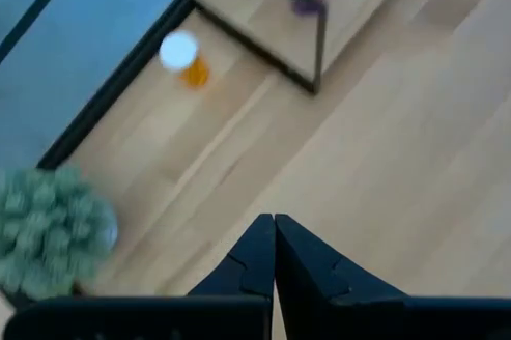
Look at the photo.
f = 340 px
Taking the white cap @ (178, 51) as the fixed target, in which direction, right or left, must the green plant travel within the frame?
Answer:
right
Is the white cap @ (178, 51) too wide to fit in the gripper, which opens to 2cm?
Answer:
Yes.
To head to the white cap @ (178, 51), should the green plant move down or up in the image?
Answer:
up
